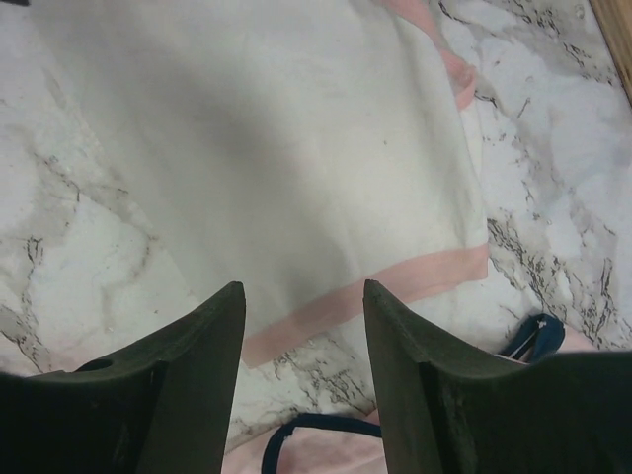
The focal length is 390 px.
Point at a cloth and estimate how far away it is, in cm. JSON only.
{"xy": [283, 135], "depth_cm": 19.0}
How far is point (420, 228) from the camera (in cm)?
19.8
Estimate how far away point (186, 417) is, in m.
0.081
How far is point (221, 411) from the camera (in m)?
0.110
